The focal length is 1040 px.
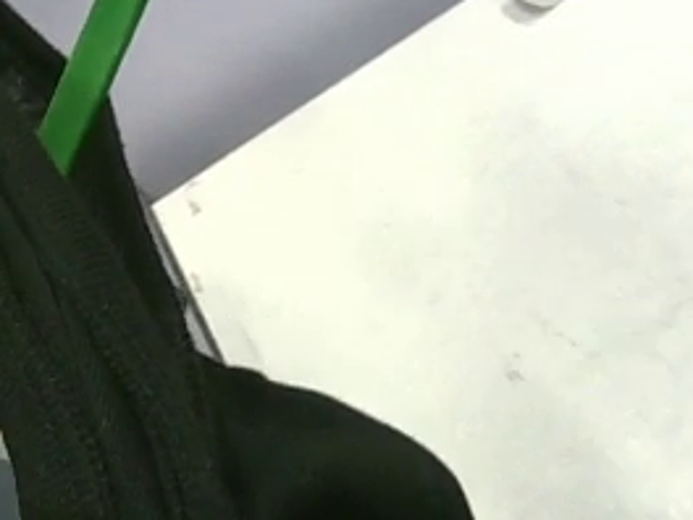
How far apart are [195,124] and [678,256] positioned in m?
0.362

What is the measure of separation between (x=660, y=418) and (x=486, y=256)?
0.477ft

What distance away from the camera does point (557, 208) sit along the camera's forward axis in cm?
62.5

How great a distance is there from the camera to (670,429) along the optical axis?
51.8 cm

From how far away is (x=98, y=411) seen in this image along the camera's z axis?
0.119 metres

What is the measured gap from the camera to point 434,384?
58.1 centimetres

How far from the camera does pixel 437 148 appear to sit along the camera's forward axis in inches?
27.07

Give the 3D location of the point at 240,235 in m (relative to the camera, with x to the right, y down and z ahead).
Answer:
(-0.073, -0.016, 0.707)

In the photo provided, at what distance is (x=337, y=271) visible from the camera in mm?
656

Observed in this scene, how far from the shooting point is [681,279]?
0.568 m

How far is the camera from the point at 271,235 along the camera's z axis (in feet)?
2.286

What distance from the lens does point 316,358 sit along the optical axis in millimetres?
621

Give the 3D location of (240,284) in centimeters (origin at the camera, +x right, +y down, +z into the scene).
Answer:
(-7.0, 1.7, 68.0)

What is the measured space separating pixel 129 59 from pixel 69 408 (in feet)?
2.071

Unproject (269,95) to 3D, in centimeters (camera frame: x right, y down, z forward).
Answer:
(-5.9, -12.0, 78.7)
